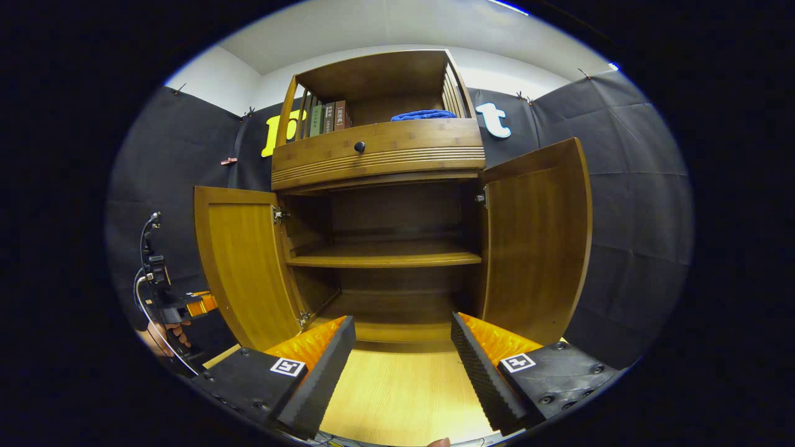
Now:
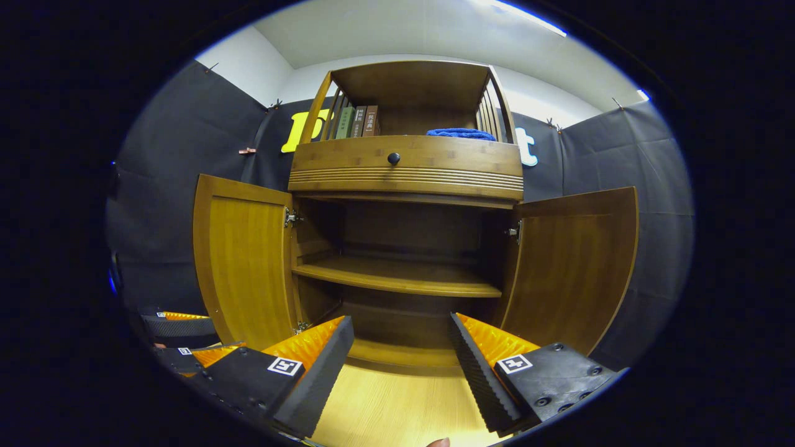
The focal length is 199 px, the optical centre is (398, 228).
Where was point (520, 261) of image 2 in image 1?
[491, 225]
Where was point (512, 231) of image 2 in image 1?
[479, 197]
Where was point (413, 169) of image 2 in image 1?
[379, 154]
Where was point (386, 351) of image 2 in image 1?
[387, 329]
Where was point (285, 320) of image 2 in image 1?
[287, 310]
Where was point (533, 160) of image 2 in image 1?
[506, 132]
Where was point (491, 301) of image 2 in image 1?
[473, 268]
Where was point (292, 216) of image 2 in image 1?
[279, 213]
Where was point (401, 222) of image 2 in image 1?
[383, 206]
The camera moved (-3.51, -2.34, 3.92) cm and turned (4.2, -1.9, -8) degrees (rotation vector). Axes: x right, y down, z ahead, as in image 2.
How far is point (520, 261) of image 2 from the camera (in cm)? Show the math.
Same point in image 1: (491, 225)
Lens distortion: too large to triangulate
Depth by eye ≈ 32.8 cm
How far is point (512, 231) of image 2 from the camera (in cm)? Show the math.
Same point in image 1: (479, 197)
Lens distortion: too large to triangulate
Depth by eye ≈ 35.8 cm
